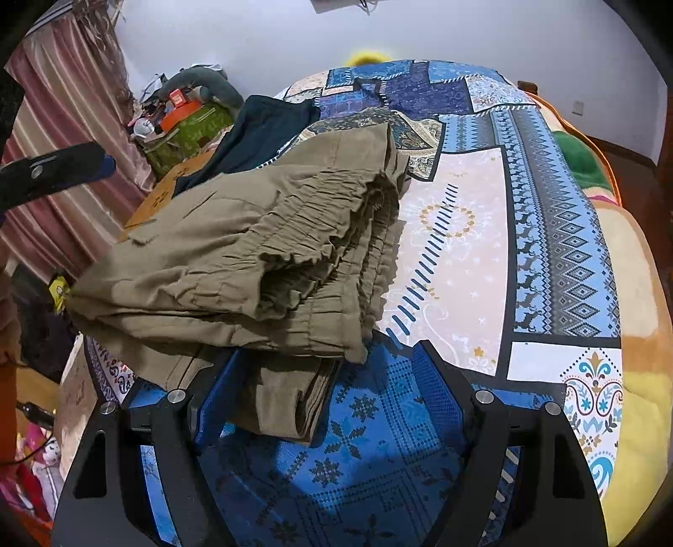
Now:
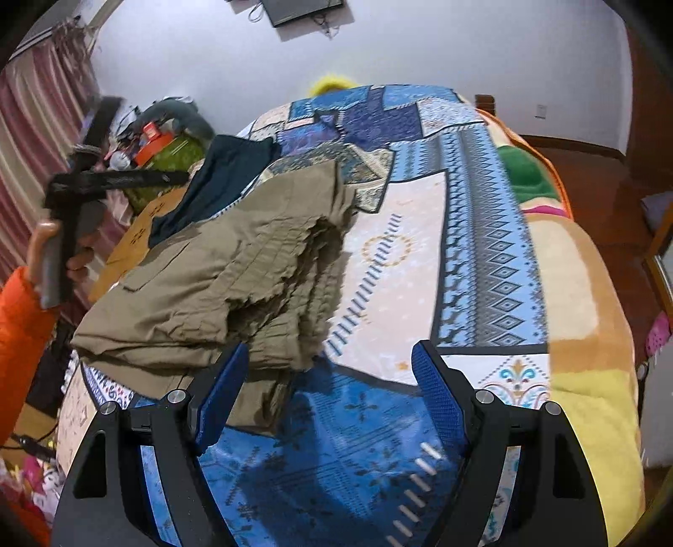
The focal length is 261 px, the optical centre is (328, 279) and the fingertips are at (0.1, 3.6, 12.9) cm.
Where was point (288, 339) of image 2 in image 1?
[345, 319]
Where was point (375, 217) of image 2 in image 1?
[429, 186]
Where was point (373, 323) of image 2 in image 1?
[441, 299]
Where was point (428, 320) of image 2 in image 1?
[501, 301]
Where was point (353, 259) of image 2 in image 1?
[411, 226]
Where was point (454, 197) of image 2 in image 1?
[514, 173]
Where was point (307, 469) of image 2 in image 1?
[367, 481]
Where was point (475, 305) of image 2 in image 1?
[550, 289]
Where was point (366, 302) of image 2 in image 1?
[431, 274]
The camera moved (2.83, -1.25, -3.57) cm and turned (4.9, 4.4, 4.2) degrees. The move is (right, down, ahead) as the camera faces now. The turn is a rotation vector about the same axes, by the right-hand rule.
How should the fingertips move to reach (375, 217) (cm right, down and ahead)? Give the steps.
Match in image 1: (429, 186)
Lens distortion: too large to triangulate
Estimated depth ≈ 32.3 cm
Right of the camera ≈ 5.9 cm
Down from the camera ≈ -7.9 cm
From the fingertips = (right, down, depth) − fingertips = (5.9, -7.9, 32.3) − (0.1, 3.6, 12.9) = (5.8, -11.5, 19.4) cm
Between the fingers? no
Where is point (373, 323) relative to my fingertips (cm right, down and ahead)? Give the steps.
Match in image 1: (441, 299)
Lens distortion: too large to triangulate
Estimated depth ≈ 19.9 cm
Right of the camera = (x − centre x) × depth / focal length = (373 − 328) × 19.9 / 261 = 3.4 cm
Down from the camera = (y − centre y) × depth / focal length = (323 − 279) × 19.9 / 261 = 3.4 cm
From the fingertips = (right, down, depth) − fingertips = (3.4, 3.4, 19.9) − (0.1, 3.6, 12.9) = (3.3, -0.2, 7.0) cm
Between the fingers? no
